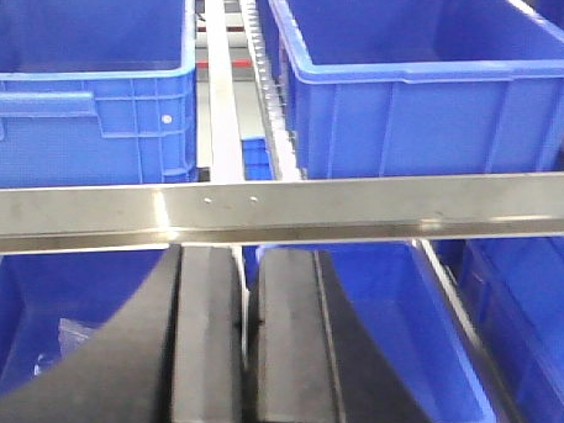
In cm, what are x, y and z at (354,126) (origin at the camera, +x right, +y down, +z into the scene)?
(8.3, -9.7, 69.5)

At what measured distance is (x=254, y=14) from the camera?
127.4cm

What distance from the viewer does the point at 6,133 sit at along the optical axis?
0.633 metres

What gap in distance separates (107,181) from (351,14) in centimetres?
58.5

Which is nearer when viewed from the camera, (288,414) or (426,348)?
(288,414)

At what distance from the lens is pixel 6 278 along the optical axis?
1.150 meters

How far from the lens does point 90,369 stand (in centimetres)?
7.8

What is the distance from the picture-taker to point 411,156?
28.89 inches

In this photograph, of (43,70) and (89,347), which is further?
(43,70)

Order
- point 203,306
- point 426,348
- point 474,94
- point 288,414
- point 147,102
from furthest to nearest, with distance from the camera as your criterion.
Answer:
point 426,348 → point 474,94 → point 147,102 → point 203,306 → point 288,414

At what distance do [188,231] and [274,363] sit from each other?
2.139 ft

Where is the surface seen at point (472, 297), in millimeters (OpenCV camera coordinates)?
(393, 177, 1335)

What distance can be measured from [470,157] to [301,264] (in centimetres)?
67.8

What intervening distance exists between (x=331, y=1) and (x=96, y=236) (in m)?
0.619

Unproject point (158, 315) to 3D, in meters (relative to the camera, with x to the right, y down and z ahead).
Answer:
(-0.019, 0.016, 0.093)

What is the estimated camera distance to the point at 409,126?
0.705 m

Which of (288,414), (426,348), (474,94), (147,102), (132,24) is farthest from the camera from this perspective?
(426,348)

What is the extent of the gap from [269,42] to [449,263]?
680mm

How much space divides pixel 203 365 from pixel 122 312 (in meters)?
0.017

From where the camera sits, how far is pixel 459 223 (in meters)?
0.778

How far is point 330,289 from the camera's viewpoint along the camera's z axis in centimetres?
10.3

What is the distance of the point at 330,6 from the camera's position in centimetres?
105.7
